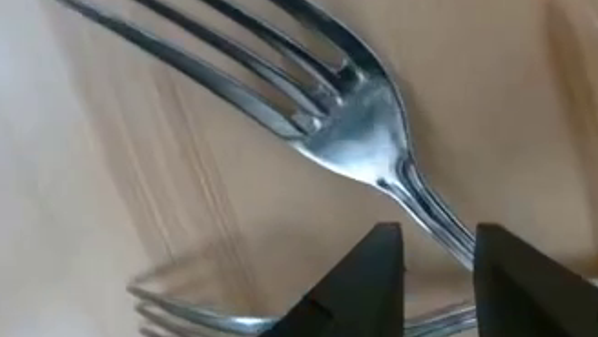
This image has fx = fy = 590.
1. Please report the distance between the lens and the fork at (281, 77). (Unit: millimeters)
123
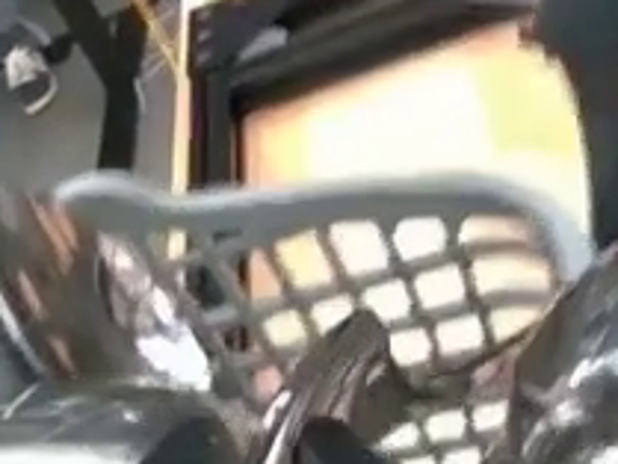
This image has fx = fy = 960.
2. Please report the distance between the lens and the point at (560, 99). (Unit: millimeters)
358
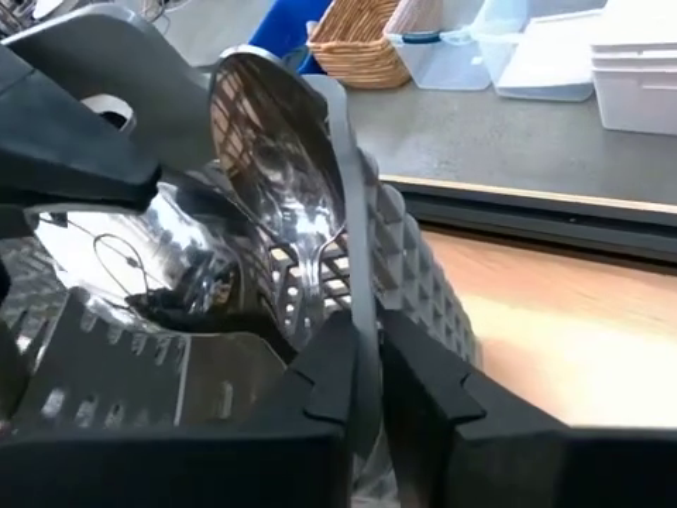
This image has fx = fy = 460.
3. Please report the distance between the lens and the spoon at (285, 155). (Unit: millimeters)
138
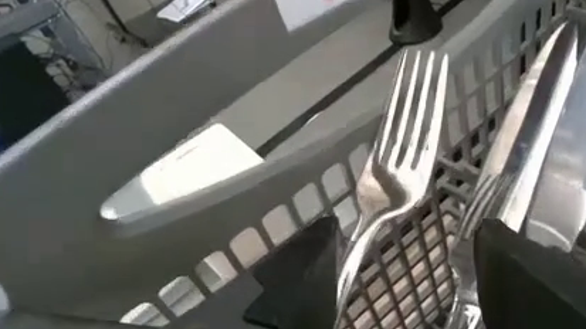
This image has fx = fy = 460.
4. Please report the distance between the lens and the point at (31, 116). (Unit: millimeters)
2327
